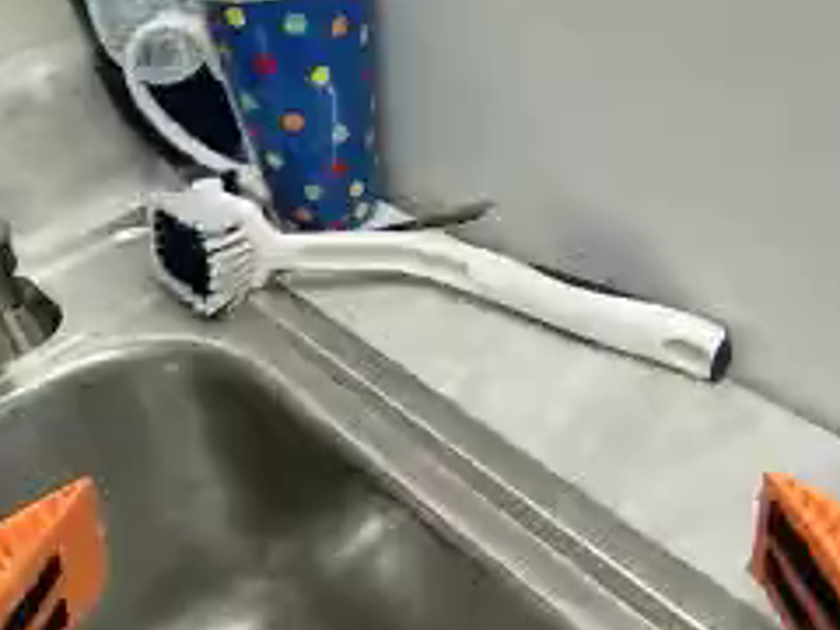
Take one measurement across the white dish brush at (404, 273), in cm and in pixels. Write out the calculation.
Real span ≈ 26.0 cm
Edge pixels: (151, 240), (685, 311)
Span in pixels = √((685 - 151)² + (311 - 240)²) = 539 px
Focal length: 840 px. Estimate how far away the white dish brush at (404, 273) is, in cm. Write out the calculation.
Distance from the camera = focal length × real span / span in pixels = 840 × 26.0 / 539 = 40.5 cm
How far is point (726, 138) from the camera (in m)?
0.314
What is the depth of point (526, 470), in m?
0.334
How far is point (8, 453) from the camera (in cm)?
40.0
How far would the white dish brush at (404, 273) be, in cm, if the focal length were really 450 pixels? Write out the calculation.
Distance from the camera = focal length × real span / span in pixels = 450 × 26.0 / 539 = 21.7 cm
